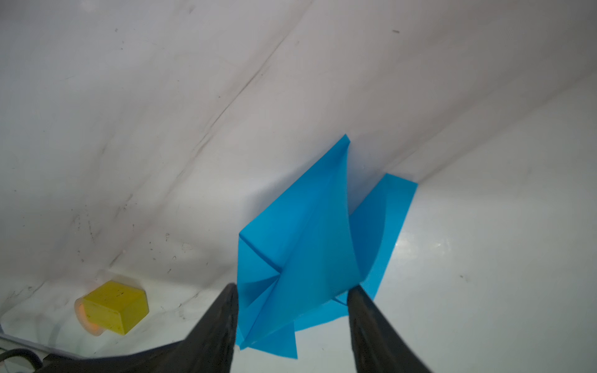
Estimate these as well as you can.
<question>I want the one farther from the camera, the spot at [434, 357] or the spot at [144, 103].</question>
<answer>spot at [144, 103]</answer>
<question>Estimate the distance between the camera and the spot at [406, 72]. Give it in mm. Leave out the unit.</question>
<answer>123</answer>
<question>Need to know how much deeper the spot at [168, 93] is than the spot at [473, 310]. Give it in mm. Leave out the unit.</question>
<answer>35</answer>
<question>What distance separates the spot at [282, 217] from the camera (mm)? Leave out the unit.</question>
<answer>159</answer>
